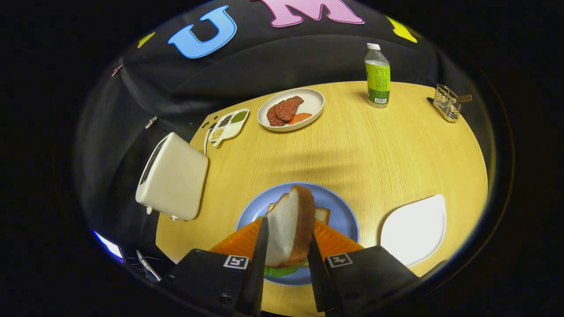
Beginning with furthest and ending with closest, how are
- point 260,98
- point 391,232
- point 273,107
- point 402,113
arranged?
point 260,98
point 273,107
point 402,113
point 391,232

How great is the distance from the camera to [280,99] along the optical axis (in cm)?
43.7

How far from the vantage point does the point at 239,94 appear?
58.1 centimetres

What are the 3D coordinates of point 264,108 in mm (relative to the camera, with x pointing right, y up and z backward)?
(-69, 206, -424)

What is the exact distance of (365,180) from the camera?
225 mm

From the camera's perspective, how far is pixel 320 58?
0.383 metres

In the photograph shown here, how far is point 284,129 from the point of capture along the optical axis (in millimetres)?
343

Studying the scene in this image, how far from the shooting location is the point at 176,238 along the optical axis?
28.7 cm

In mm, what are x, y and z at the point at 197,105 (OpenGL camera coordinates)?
(-495, 380, -636)

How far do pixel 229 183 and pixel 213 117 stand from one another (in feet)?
1.625

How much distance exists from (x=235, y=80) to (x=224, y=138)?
33.6cm

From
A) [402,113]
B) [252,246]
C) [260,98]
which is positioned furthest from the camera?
[260,98]

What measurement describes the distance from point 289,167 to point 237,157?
15.6 cm

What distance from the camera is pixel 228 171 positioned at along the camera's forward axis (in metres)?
0.352

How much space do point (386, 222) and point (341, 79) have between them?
0.580 meters

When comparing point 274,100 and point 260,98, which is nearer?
point 274,100

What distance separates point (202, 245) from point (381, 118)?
0.566 metres

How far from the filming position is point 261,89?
54.7 centimetres

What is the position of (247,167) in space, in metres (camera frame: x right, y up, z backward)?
(-0.092, -0.009, -0.337)

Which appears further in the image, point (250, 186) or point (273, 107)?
point (273, 107)

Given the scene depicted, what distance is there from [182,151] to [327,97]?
0.450 m

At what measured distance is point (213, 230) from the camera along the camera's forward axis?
0.268m

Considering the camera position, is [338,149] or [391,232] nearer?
[391,232]
